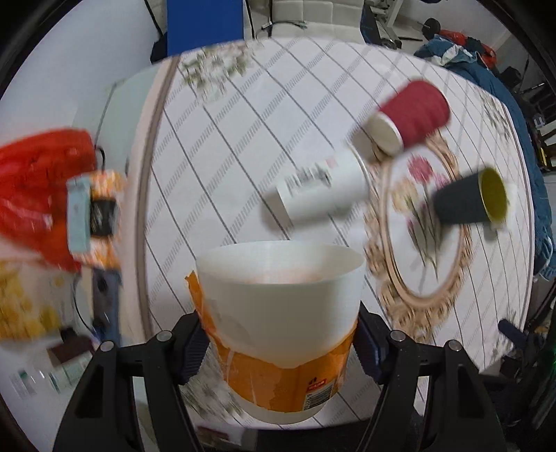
Q1. How wide is the white cup located at x=325, y=187, so I know how far to open the claw? Measure in cm. Reply in plain English.
A1. Approximately 5.5 centimeters.

Q2. Of the torn orange label located at x=275, y=388 and the white cup located at x=325, y=187, which has the smaller depth? Reply in plain English.
A2. I'd say the torn orange label.

Q3. Distance of the white cup located at x=325, y=187 relative to the torn orange label located at x=275, y=388? Measure in cm. Reply in plain English.
A3. Estimated: 17.8 centimeters.

